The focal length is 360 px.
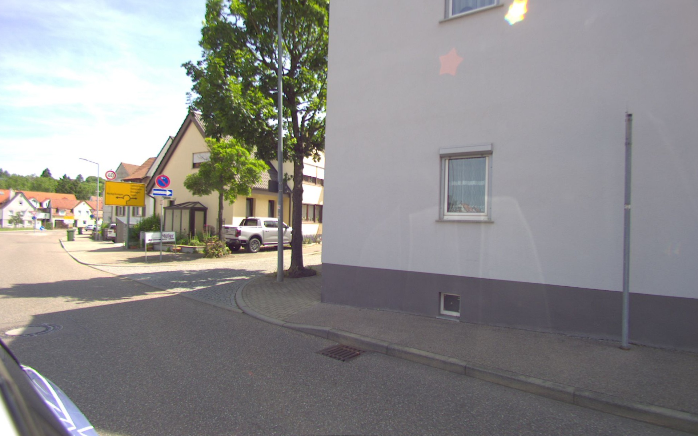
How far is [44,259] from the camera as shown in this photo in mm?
15505

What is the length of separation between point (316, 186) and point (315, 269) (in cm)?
1657

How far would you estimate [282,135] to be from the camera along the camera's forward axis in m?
9.31

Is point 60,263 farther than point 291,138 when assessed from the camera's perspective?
Yes

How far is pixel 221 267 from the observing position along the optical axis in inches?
481

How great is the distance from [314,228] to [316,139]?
49.6ft

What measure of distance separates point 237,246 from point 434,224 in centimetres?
1623

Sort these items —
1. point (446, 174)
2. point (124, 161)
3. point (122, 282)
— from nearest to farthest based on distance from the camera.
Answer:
point (446, 174)
point (122, 282)
point (124, 161)

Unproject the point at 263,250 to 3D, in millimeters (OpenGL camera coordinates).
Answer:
(-4246, -1734, -19155)

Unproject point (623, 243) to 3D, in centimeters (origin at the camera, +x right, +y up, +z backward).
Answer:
(355, -33, -460)

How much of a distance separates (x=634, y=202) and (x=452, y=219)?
2.26m

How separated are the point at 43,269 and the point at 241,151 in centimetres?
835

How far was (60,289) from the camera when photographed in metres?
7.78

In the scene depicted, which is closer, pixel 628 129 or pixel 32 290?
pixel 628 129

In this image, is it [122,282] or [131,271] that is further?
[131,271]

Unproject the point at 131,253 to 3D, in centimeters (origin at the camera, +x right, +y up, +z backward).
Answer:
(-1049, -176, -1793)

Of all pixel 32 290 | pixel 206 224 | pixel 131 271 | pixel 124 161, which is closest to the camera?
pixel 32 290

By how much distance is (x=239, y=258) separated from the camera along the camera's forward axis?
15742mm

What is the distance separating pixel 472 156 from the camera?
6009 millimetres

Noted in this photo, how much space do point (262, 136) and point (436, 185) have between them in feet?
22.4

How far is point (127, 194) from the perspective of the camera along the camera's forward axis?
23.4 metres

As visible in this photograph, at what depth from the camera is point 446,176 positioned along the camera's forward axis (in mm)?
5888

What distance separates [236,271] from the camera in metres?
11.3
